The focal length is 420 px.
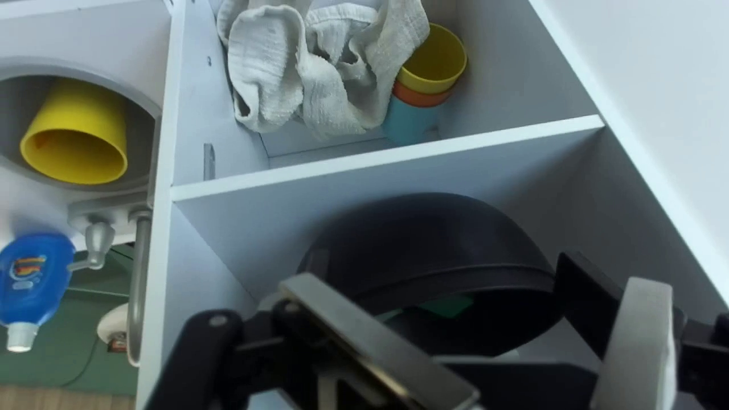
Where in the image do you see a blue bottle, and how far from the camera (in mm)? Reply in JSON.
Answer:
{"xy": [33, 279], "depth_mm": 447}

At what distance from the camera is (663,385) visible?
78mm

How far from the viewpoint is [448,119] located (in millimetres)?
488

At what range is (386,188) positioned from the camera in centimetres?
24.5

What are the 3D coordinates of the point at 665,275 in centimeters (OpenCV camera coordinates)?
(15.7, 3.6, 21.9)

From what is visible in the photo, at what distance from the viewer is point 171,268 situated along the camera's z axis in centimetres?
20.3

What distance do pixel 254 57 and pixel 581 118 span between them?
0.983 ft

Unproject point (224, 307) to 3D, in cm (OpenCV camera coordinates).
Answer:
(-9.2, 6.5, 27.1)

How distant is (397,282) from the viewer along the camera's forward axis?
0.200m

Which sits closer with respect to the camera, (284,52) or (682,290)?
(682,290)

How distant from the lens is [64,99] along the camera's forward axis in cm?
35.4

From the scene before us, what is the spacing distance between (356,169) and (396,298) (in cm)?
7.1

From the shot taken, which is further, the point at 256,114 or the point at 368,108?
the point at 368,108

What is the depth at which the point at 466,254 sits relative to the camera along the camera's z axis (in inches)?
8.27

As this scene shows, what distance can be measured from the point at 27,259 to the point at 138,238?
0.425ft

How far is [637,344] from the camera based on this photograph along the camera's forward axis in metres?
0.093

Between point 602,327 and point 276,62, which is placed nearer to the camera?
point 602,327

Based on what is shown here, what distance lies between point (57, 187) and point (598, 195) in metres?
0.481
